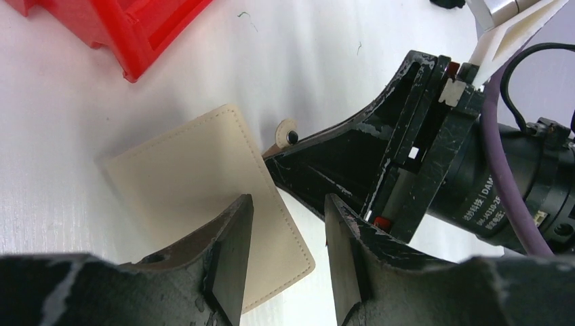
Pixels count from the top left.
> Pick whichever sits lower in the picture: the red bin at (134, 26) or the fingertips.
The fingertips are lower in the picture.
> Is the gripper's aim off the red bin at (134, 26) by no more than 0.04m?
No.
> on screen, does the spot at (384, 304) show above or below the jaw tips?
In the picture, the spot at (384, 304) is below the jaw tips.
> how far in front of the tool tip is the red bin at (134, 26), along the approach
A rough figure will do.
The red bin at (134, 26) is 4cm ahead.
